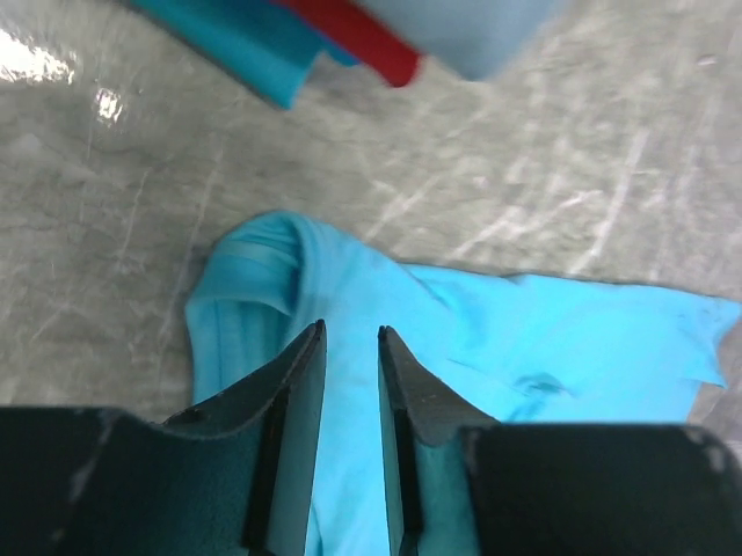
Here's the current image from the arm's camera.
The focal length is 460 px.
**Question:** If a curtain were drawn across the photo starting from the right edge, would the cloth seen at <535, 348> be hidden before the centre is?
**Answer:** yes

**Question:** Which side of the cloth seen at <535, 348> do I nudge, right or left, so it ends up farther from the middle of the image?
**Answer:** left

